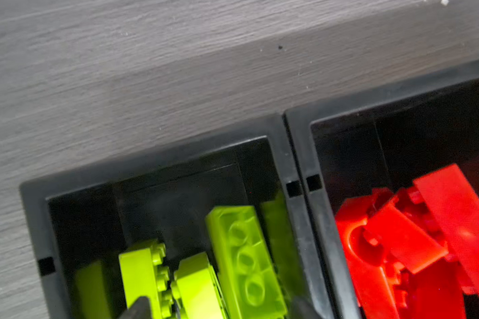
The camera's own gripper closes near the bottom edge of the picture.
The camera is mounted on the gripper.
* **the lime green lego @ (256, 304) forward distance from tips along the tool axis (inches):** 1
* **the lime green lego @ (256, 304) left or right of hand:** right
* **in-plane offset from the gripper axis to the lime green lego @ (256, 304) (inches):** 1 right, 1 down
